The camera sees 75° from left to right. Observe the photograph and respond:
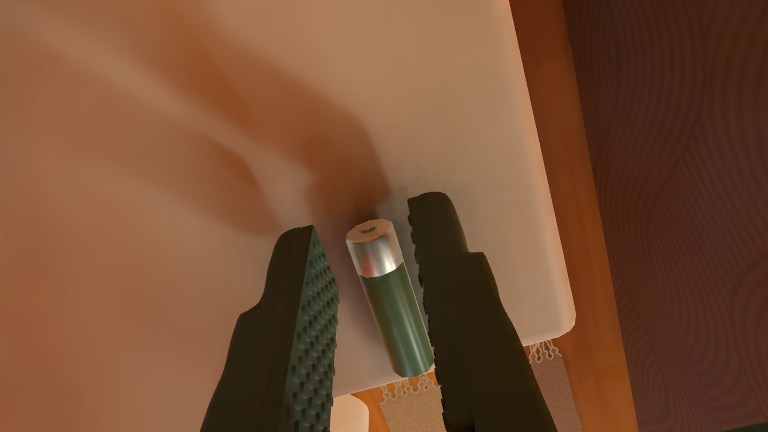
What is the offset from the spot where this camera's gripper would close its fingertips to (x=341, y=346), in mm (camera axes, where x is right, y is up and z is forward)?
(-10, -42, 17)

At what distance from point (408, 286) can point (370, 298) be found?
1.2 cm

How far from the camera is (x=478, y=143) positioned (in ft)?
0.453

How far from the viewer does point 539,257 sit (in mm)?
152

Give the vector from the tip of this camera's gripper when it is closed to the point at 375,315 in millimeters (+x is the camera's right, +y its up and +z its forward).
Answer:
(1, -28, 0)

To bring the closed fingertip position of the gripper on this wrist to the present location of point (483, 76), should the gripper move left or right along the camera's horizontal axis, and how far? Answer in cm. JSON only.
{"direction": "right", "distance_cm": 3.0}

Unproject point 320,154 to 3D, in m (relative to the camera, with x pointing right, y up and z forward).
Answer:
(-0.018, 0.017, 0.139)

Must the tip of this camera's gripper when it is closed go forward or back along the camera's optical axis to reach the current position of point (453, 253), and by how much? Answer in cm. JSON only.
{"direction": "back", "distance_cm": 4.8}

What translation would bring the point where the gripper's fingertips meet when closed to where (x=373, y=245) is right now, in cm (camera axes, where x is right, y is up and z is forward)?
(0.1, -0.7, -1.2)

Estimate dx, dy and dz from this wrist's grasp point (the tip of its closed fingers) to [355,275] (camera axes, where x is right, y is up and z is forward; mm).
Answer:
(-5, -17, 7)

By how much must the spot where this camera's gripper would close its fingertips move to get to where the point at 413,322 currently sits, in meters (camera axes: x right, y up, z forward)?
(0.013, -0.030, -0.001)

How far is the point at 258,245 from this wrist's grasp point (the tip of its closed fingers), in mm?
35

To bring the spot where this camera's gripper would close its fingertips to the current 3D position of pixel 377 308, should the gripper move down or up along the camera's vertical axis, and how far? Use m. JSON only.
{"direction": "down", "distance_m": 0.025}

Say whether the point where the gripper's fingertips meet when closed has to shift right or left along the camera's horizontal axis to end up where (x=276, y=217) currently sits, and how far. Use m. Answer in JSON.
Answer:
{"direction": "left", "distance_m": 0.028}

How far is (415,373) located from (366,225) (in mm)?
49

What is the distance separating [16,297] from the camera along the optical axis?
0.506 feet

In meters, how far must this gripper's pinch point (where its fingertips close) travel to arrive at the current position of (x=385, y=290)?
0.021

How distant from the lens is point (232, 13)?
125 millimetres

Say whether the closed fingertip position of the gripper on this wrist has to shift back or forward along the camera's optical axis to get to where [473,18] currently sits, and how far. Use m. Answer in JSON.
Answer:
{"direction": "back", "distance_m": 0.020}

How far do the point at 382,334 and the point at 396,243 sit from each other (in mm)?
30
